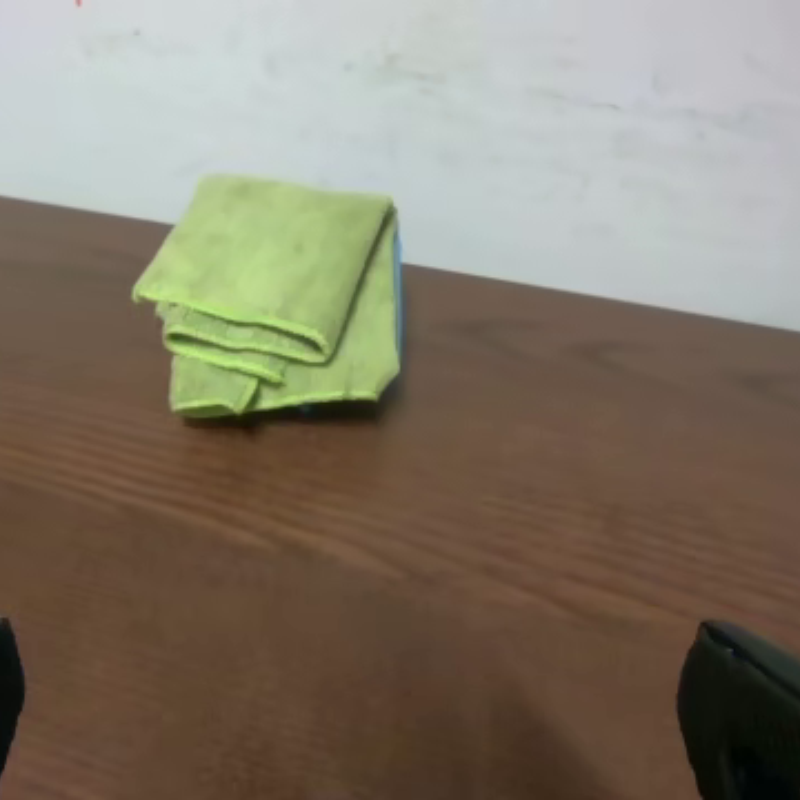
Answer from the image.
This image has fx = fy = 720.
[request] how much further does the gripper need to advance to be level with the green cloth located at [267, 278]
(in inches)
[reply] 12.6
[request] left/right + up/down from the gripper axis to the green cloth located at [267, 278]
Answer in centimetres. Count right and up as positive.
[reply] [-4.4, -4.3]
